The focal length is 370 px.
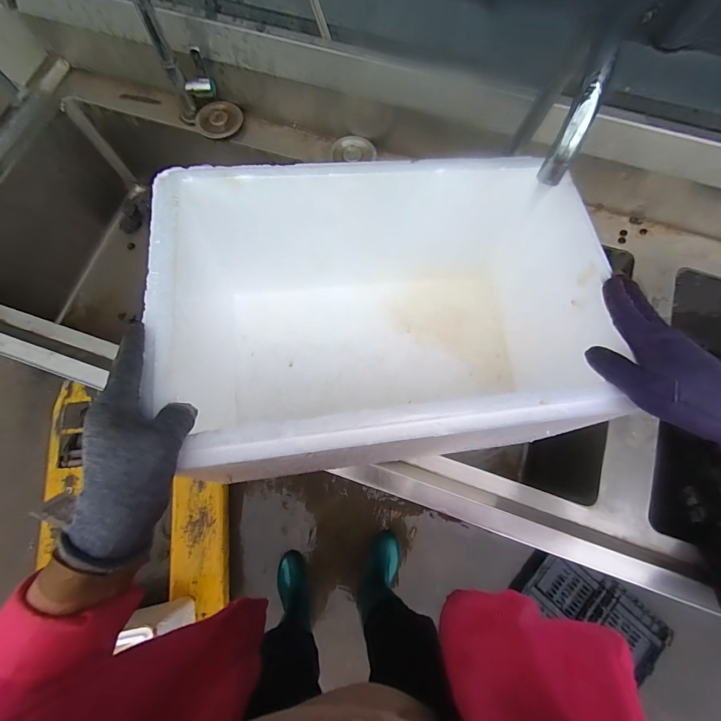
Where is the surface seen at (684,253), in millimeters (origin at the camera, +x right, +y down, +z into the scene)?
(511, -168, 583)

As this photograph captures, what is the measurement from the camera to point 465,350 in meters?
0.536

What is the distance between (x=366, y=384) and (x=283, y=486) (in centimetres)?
80.0

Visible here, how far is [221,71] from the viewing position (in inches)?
24.67

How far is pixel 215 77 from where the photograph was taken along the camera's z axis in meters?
0.632

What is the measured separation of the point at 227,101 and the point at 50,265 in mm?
489

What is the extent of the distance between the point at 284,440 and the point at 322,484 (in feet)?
3.248

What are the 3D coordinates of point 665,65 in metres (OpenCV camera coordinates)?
(0.388, -0.375, 0.470)

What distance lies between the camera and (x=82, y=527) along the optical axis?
229 millimetres

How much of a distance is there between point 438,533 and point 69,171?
51.98 inches

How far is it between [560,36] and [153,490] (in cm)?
68.0

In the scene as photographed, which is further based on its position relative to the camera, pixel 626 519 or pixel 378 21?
pixel 378 21

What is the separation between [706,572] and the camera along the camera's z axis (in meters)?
0.458

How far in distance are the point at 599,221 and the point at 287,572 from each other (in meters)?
1.144

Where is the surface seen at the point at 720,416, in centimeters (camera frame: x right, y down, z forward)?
(25.9, 4.0, 26.7)

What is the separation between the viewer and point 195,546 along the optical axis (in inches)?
41.15

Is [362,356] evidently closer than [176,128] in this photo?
Yes

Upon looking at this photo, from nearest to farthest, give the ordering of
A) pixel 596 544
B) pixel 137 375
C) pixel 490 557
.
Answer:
pixel 137 375, pixel 596 544, pixel 490 557

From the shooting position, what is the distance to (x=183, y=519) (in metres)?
1.056

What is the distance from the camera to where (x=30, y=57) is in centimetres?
94.8

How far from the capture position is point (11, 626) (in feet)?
0.746

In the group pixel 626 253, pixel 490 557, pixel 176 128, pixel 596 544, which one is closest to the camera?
pixel 596 544

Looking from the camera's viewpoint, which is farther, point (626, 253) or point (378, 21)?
point (626, 253)
